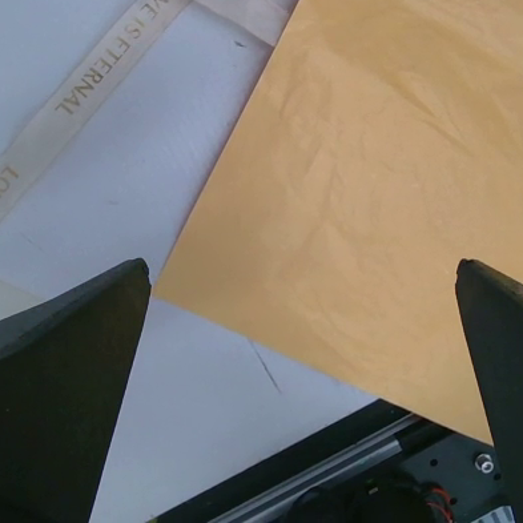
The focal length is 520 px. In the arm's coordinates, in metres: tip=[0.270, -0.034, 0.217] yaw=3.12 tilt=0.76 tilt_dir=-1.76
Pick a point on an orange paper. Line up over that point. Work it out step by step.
Orange paper: at (494, 84)
Where the gripper would land: (258, 198)
Offset right in the picture ~ 0.161 m
Offset up in the picture ~ 0.076 m
Picture right, in the arm's axes = (cos(yaw), sin(yaw)) = (cos(3.12), sin(3.12)) = (-1.000, 0.022)
Picture up, in the arm's axes = (-sin(yaw), cos(yaw)) = (-0.022, -1.000)
Move = offset right * picture right + offset up * picture up = 0.161 * (-1.000, 0.022) + 0.076 * (-0.022, -1.000) = (-0.163, -0.072) m
Goal = tip + move = (0.270, -0.034) + (-0.163, -0.072) = (0.107, -0.106) m
Length of the move = sqrt((-0.163)**2 + (-0.072)**2) = 0.178 m
Already lined up (within 0.02 m)? 0.178 >= 0.02, so no
